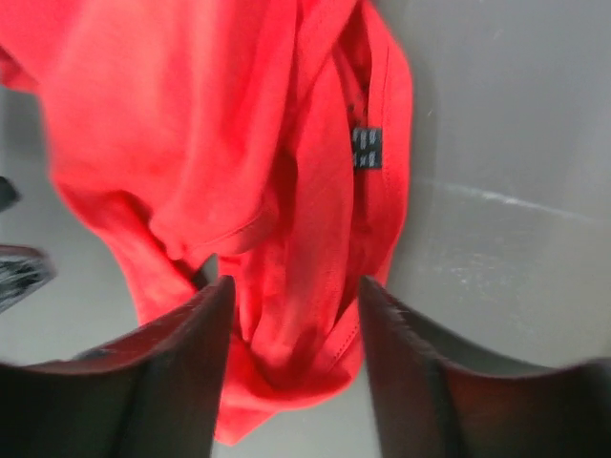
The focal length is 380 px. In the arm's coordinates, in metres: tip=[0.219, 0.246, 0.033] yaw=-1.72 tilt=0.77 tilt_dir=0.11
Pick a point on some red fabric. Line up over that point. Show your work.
Red fabric: pixel (200, 116)
Where the gripper would land: (296, 282)
Gap right in the image ≈ -0.023 m
Gap up in the image ≈ 0.059 m
Image right, in the arm's axes = (cos(yaw), sin(yaw)) = (cos(-1.72), sin(-1.72)) = (-0.149, -0.989)
Image up, in the arm's axes = (-sin(yaw), cos(yaw)) = (0.989, -0.149)
Move = gap right · image right + gap up · image up = -0.023 · (-0.149, -0.989) + 0.059 · (0.989, -0.149) = (0.062, 0.014) m
New position = tip + move = (0.219, 0.246) + (0.062, 0.014) = (0.281, 0.260) m
Length of the move = √(0.062² + 0.014²) = 0.064 m
Lined up before moving (within 0.02 m)? 0.064 ≥ 0.02, so no
